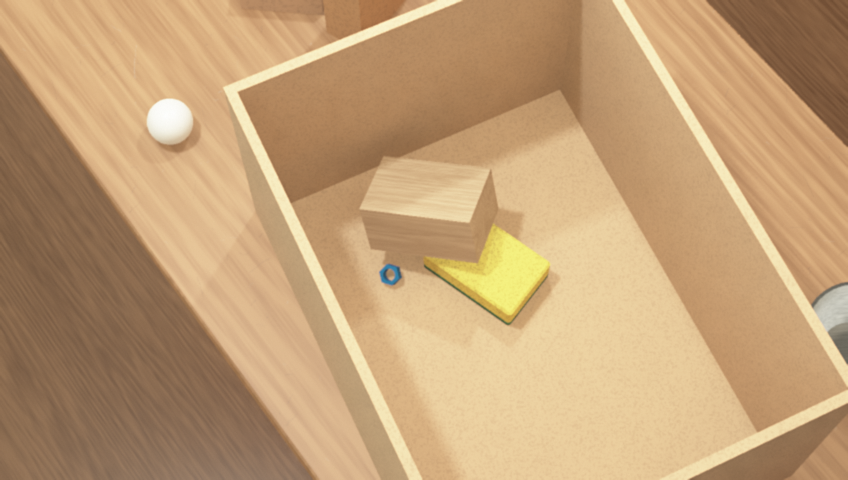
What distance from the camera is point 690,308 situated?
4.068ft

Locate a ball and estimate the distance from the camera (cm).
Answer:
(170, 121), 128.4 cm

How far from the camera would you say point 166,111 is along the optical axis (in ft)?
4.216

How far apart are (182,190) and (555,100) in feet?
1.113

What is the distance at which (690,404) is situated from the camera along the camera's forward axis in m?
1.219

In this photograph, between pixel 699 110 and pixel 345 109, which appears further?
pixel 699 110

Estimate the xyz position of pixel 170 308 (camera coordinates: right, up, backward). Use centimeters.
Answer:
(-36.5, -9.9, -214.4)

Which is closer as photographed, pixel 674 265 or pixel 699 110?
pixel 674 265

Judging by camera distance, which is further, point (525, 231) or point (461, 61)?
point (525, 231)

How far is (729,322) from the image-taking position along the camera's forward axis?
3.820 feet

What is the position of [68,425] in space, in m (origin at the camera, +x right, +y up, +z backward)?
(-0.495, -0.259, -2.076)

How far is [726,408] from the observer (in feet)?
3.994

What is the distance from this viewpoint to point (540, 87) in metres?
1.312

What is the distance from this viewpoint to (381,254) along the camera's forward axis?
127.2 cm

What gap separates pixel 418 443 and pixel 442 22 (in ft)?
1.112

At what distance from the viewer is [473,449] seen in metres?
1.204

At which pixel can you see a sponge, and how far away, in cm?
(496, 275), 123.4 cm

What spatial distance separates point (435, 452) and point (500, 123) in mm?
305

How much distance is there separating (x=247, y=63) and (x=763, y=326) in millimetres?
530
